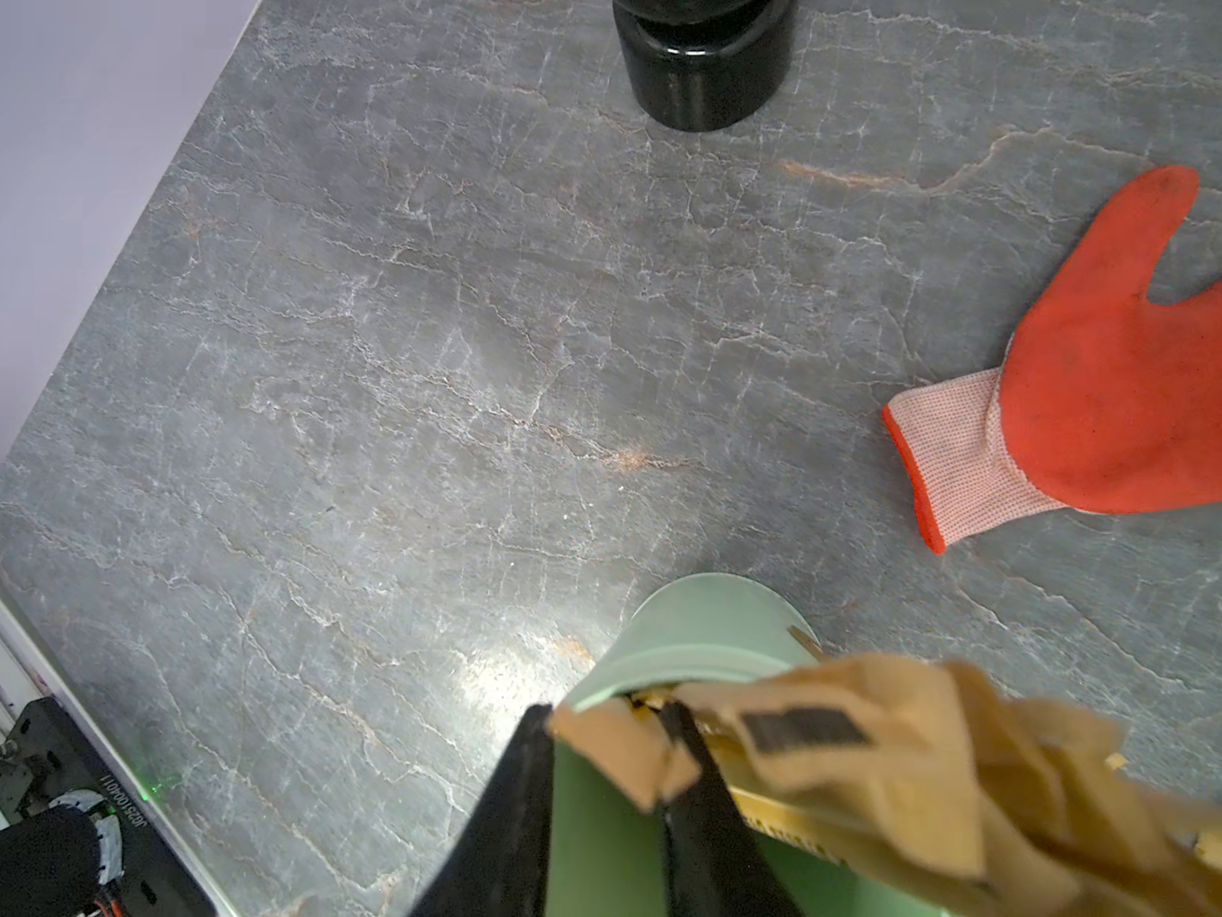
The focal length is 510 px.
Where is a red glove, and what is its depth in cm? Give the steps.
Position in the image: (1143, 406)
Edge pixels: (1089, 227), (1142, 511)
Span in the image = √((1142 - 1089)² + (511 - 227)²) = 289 px
Real span ≈ 11.8 cm
Depth = focal length × real span / span in the image = 510 × 11.8 / 289 = 20.8 cm
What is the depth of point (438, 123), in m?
0.329
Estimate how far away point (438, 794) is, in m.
0.283
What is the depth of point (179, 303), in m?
0.369
